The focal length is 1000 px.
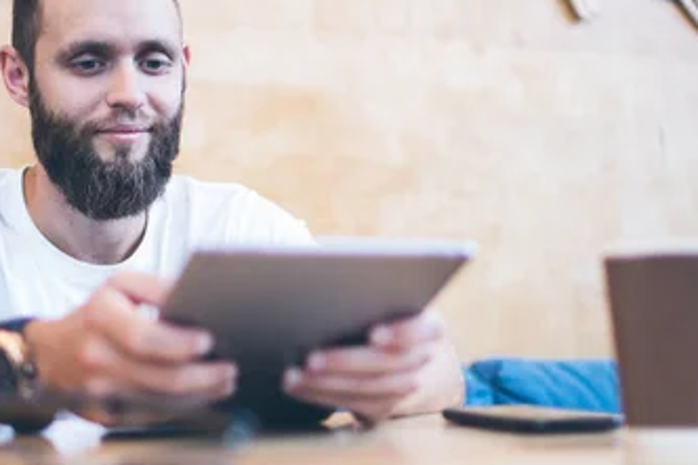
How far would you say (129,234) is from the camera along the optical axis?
1.48 meters

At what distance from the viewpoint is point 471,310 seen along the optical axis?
7.08ft

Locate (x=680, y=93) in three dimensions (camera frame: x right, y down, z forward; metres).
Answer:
(0.77, -0.32, 2.38)

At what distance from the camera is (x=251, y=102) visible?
2.02 meters

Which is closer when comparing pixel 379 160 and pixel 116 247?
pixel 116 247

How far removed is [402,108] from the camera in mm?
2136

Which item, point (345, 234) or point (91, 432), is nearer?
point (91, 432)

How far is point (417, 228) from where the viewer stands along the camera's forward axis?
2.13 m

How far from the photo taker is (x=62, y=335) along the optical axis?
73cm

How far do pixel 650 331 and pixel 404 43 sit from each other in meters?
1.60

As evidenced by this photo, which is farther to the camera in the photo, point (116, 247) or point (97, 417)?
point (116, 247)

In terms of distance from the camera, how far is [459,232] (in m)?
2.16

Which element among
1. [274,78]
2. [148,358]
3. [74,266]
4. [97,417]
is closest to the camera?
[148,358]

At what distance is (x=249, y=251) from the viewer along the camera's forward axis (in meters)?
0.57

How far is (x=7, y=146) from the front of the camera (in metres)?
1.84

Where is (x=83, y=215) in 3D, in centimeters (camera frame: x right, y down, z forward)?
(-39, -2, 145)

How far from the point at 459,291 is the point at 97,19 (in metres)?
1.02

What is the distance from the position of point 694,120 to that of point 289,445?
1.94 meters

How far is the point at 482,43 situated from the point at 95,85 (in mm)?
1007

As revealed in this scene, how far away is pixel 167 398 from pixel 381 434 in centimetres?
22

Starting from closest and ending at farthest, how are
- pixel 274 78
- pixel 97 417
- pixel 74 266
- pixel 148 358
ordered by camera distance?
pixel 148 358
pixel 97 417
pixel 74 266
pixel 274 78

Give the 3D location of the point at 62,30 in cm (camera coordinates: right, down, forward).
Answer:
(-42, -30, 148)

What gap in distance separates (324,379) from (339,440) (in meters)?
0.05
